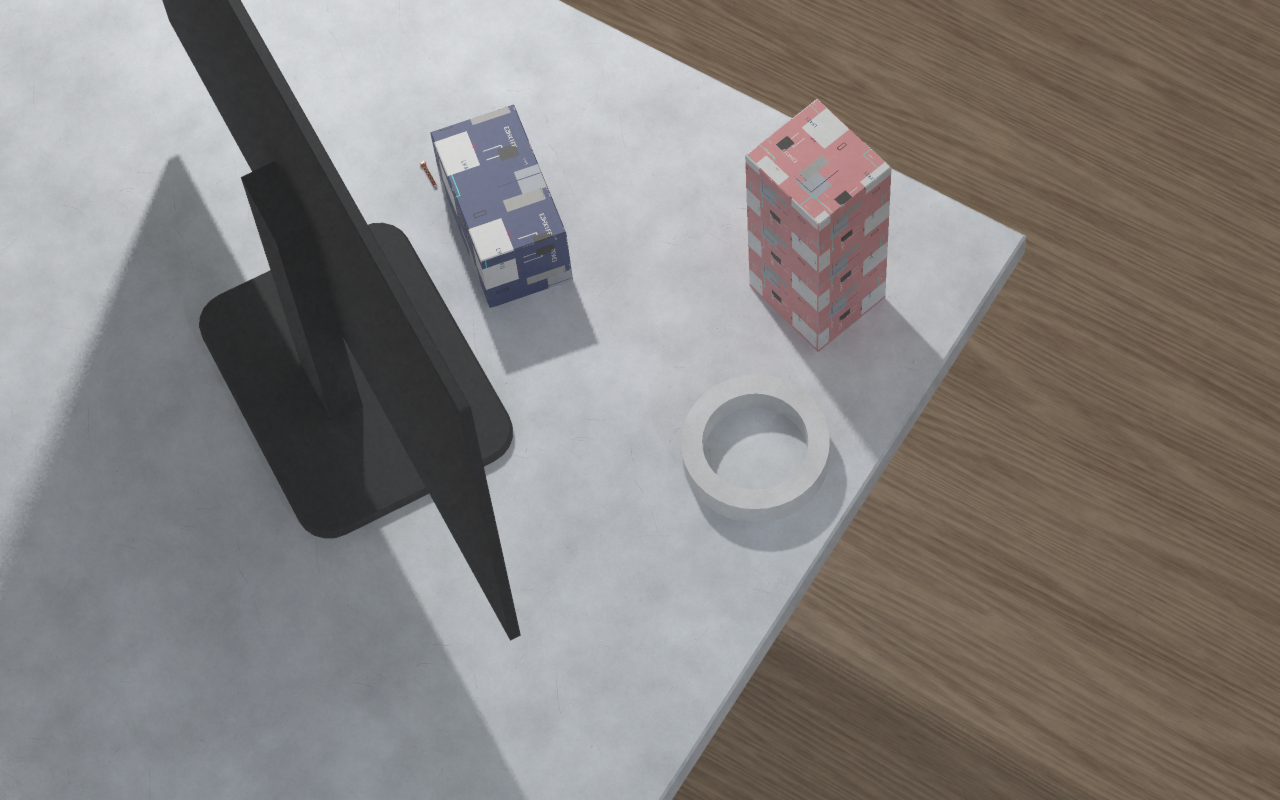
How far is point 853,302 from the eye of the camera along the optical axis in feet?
7.43

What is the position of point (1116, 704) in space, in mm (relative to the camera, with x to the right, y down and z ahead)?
(447, 286, 2927)

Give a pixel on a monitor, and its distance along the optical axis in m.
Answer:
(330, 302), 2.127 m

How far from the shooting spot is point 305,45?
242.6cm

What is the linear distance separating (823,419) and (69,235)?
0.59m

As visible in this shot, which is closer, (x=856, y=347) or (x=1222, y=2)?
(x=856, y=347)

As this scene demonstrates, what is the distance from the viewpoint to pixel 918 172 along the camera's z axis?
319.1 cm

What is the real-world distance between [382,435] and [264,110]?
35.1 centimetres

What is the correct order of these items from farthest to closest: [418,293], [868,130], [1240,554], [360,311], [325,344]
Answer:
[868,130], [1240,554], [418,293], [325,344], [360,311]

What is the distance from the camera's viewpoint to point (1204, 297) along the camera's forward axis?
10.211 ft

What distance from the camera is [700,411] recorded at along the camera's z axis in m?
2.24

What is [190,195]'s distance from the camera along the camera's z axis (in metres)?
2.37

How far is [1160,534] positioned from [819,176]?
989 mm

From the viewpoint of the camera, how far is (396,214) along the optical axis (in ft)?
7.73

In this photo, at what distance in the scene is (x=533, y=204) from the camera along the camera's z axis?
2.27m

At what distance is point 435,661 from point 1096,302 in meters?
1.14

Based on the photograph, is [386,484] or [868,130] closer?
[386,484]

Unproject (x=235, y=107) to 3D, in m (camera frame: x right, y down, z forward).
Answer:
(-0.279, -0.202, 2.150)
